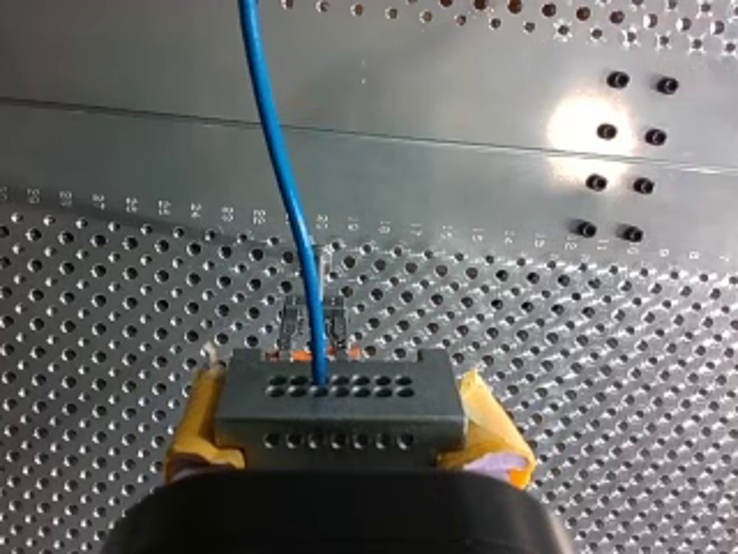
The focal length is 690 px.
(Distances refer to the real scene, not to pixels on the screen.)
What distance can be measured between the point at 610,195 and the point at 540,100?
75mm

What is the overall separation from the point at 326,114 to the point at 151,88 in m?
0.105

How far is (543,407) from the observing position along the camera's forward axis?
19.08 inches

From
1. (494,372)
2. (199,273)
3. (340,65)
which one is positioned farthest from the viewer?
(494,372)

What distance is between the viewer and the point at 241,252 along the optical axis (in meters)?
0.440

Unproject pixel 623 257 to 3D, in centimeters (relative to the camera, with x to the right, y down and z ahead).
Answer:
(16.3, -1.2, 45.8)

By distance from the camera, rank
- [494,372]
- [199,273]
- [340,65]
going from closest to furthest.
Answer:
[340,65] → [199,273] → [494,372]

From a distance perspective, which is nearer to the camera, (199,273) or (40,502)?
(199,273)

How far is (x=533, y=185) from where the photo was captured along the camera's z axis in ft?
1.446

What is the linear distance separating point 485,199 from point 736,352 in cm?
20.4

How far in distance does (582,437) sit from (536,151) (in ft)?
0.666

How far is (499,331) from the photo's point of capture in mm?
467

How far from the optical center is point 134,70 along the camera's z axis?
406 mm

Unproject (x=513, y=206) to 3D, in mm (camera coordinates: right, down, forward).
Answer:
(90, -44, 444)

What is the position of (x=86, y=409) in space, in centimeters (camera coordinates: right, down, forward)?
(-19.3, 9.0, 46.3)

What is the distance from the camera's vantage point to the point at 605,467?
0.501m

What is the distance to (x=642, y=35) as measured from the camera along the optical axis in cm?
42.0

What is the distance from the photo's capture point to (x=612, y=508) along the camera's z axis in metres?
0.511

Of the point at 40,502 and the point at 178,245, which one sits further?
the point at 40,502

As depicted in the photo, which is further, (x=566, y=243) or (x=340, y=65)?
(x=566, y=243)

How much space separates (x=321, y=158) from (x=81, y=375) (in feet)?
0.711

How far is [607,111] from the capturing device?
0.431m

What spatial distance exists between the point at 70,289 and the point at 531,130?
12.08 inches
